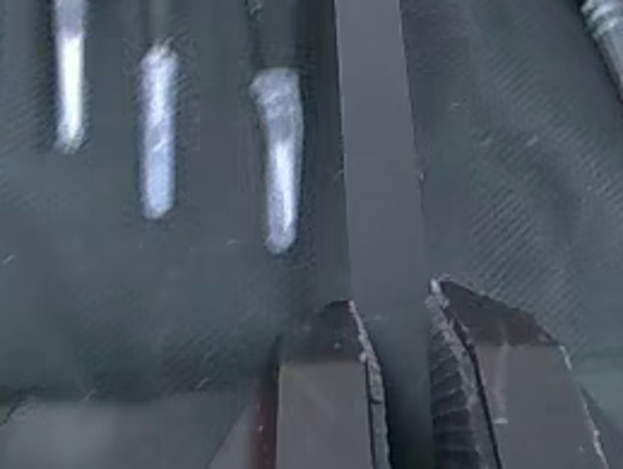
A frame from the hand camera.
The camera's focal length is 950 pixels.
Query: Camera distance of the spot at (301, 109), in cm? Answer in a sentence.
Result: Measured from the camera, the spot at (301, 109) is 14.4 centimeters away.
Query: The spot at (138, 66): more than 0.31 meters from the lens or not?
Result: no
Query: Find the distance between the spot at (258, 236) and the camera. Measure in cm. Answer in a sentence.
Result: The spot at (258, 236) sits 13.7 centimeters from the camera.
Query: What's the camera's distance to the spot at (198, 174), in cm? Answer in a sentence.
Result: The spot at (198, 174) is at a depth of 13.8 centimeters.
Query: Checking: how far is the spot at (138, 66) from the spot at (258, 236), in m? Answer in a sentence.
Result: The spot at (258, 236) lies at a distance from the spot at (138, 66) of about 0.032 meters.
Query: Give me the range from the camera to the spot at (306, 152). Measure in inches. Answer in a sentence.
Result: The camera is separated from the spot at (306, 152) by 5.6 inches.
